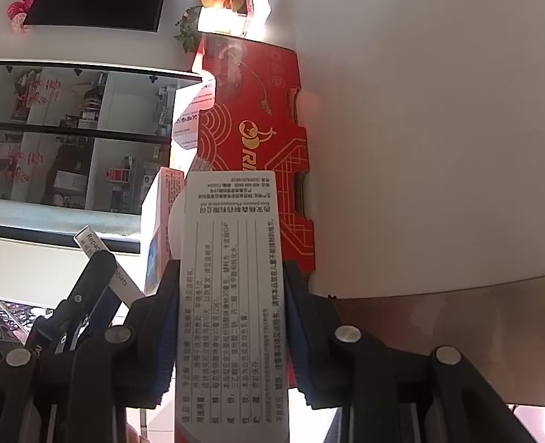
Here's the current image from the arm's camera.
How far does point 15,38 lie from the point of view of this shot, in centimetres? About 164.2 centimetres.
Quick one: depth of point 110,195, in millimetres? About 1689 millimetres.
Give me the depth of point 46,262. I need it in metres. About 1.149 metres.
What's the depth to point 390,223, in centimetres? About 17.7 centimetres.
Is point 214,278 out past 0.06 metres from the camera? Yes.
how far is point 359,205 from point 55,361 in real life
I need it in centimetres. About 17.9 centimetres.
